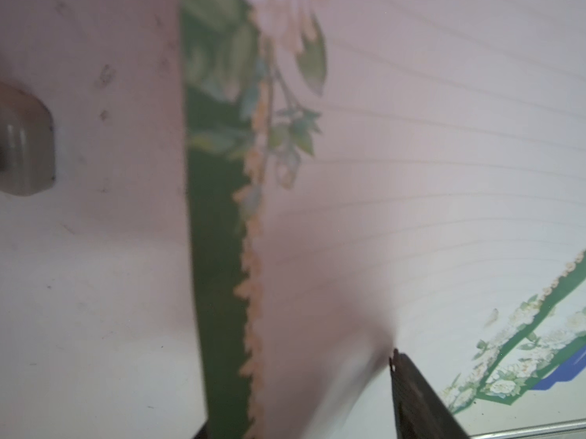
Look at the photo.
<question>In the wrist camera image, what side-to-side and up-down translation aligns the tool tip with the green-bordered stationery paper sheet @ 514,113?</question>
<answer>Right 4.8 cm, up 8.0 cm.</answer>
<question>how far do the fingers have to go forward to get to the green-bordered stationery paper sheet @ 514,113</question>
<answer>Around 1.0 cm.</answer>
